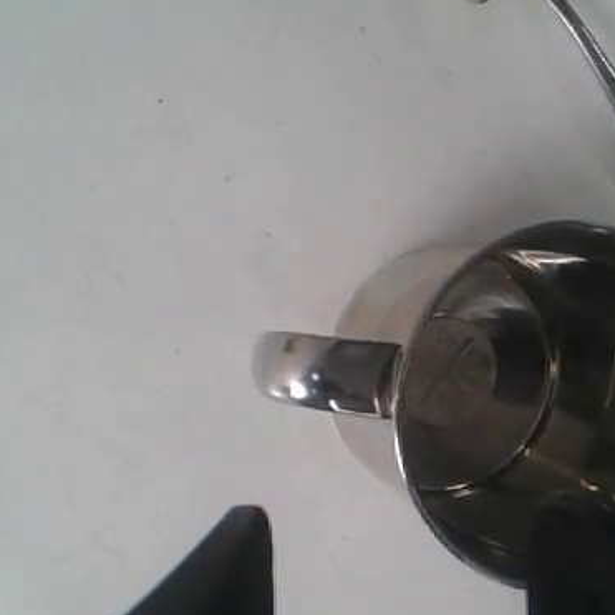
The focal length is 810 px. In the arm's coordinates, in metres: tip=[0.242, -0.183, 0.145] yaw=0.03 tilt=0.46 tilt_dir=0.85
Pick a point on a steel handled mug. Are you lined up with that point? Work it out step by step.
Steel handled mug: at (518, 380)
Where the gripper would land: (253, 440)
Offset right in the picture: about 0.077 m
Offset up in the picture: about 0.018 m
Picture right, in the arm's axes = (cos(yaw), sin(yaw)) = (cos(0.03), sin(0.03)) = (1.000, 0.030)
Picture up, in the arm's axes = (-sin(yaw), cos(yaw)) = (-0.030, 1.000)
Move = offset right * picture right + offset up * picture up = 0.077 * (1.000, 0.030) + 0.018 * (-0.030, 1.000) = (0.076, 0.020) m
Target = tip + move = (0.242, -0.183) + (0.076, 0.020) = (0.318, -0.163) m
Length of the move = sqrt(0.076^2 + 0.020^2) = 0.079 m
Lined up (within 0.02 m)? 0.079 >= 0.02, so no
